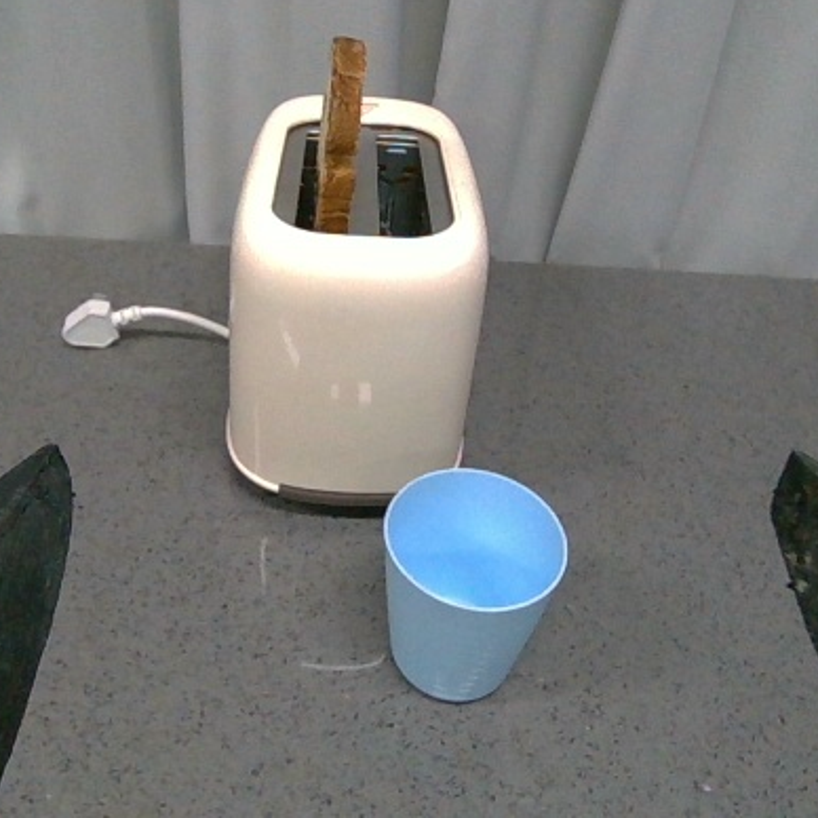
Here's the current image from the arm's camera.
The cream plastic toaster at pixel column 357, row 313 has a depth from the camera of 0.393 m.
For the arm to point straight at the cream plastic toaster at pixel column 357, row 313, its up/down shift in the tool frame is 0.122 m down.
